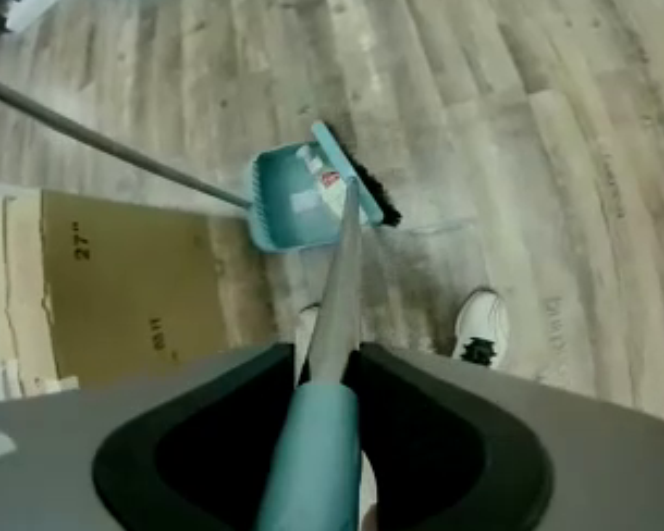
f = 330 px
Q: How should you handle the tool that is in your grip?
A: Keep a firm hold on its handle and move it in slow, controlled strokes along the floor.
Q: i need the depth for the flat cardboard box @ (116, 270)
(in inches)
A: ~20 in
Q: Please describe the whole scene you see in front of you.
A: You are holding a broom by its handle, with its brush against a teal dustpan that contains a white bottle with a red mark. A cardboard box stands on the left of the wood-look floor. A light-coloured shoe with black laces is visible on the right.
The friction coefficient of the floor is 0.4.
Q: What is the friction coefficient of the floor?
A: The floor's friction coefficient is 0.4.
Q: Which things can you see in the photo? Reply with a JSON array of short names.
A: ["broom", "dustpan", "bottle", "cardboard box", "shoe", "floor"]
